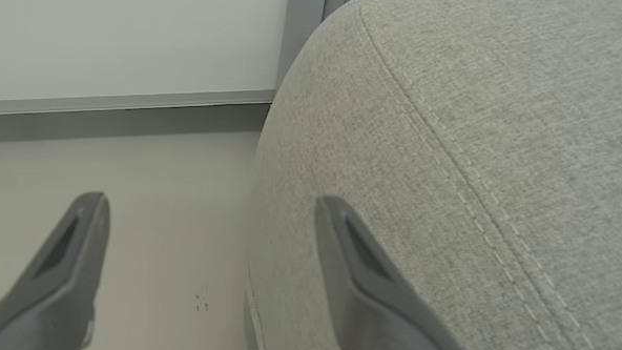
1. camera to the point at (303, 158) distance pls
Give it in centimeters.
28.6 centimeters.
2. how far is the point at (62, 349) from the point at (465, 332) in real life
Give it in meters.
0.136 meters.
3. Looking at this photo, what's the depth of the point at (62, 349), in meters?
0.077 meters.
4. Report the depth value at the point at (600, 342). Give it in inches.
6.1 inches.
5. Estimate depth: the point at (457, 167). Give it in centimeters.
21.1 centimeters.
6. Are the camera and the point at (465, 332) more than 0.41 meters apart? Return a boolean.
False
